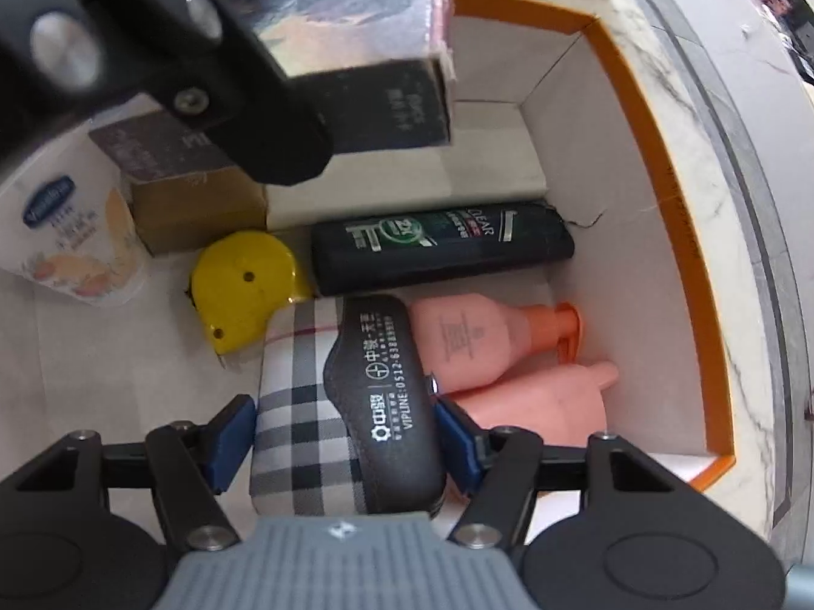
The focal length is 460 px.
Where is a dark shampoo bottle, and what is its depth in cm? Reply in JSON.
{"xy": [444, 245], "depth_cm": 20.6}
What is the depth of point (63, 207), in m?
0.126
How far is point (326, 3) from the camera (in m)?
0.085
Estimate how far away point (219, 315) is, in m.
0.193
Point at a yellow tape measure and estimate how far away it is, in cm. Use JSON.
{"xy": [244, 291], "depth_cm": 19.4}
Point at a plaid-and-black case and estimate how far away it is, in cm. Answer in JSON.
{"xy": [347, 406], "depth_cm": 12.1}
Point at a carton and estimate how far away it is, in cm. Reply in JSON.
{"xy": [711, 351], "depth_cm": 13.9}
